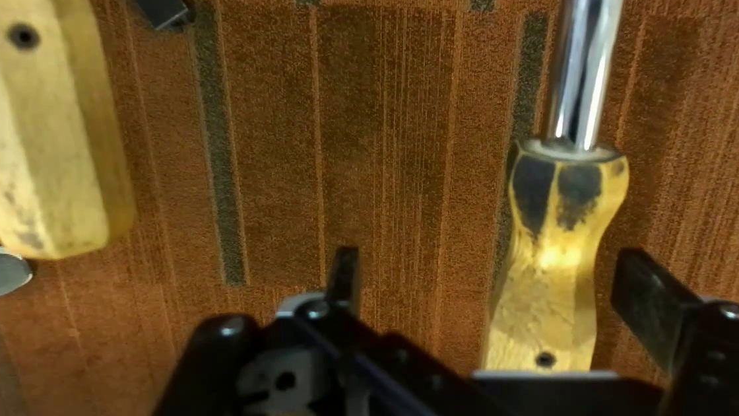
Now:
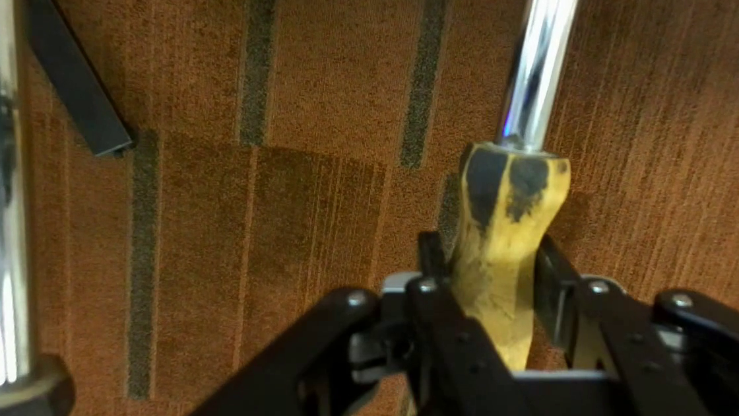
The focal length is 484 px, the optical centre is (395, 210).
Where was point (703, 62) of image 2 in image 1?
out of view
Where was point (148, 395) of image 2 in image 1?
[244, 281]
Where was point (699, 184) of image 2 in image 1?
out of view
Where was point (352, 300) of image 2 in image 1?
on the gripper
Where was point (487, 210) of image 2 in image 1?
moved
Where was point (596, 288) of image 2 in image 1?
on the gripper
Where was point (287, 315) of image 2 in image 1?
[366, 192]
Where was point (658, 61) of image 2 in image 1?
out of view
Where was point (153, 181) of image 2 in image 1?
[216, 58]
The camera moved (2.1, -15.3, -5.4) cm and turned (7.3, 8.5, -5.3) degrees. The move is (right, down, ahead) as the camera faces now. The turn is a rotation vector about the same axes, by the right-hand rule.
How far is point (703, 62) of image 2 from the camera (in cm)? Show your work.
Same point in image 1: out of view, so can't triangulate
Depth by eye ≈ 101.9 cm
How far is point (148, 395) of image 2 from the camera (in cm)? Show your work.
Same point in image 1: (244, 281)
Lens distortion: small
With the camera's turn undone = (244, 281) rotated by (-7.3, -8.5, 5.3) degrees = (146, 333)
Disparity in y = 333 - 395 = -62 px
Pixels from centre = 333 - 210 = 123 px
Depth = (focal length × move down - pixels from centre × move ahead) / disparity = (484 × (-15.3) - 123 × (-5.4)) / (-62) = (-7405.2 - (-664.2)) / (-62) = -6741 / (-62) = 108.7 cm
